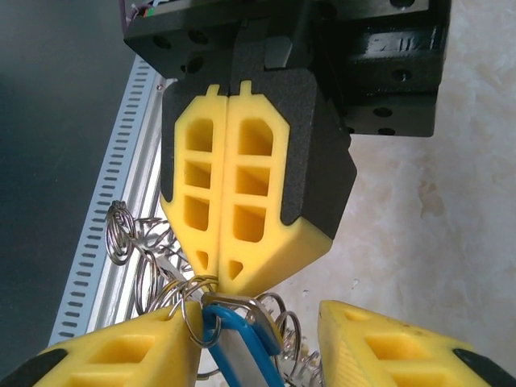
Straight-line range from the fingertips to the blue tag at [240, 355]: 14 mm.
